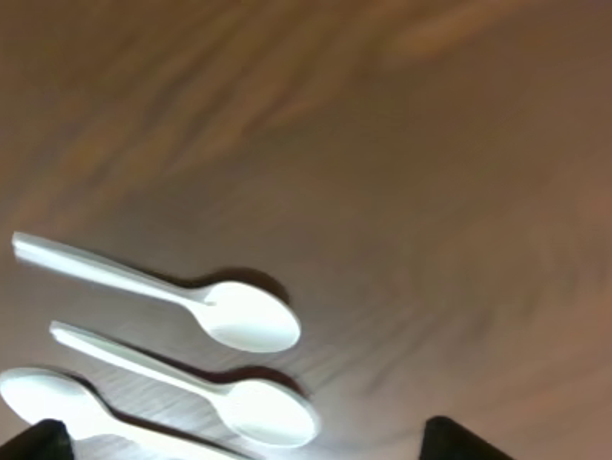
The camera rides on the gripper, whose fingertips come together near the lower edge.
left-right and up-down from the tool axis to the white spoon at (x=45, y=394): 12 centimetres to the left, 12 centimetres down
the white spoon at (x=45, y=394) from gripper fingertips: 24 centimetres
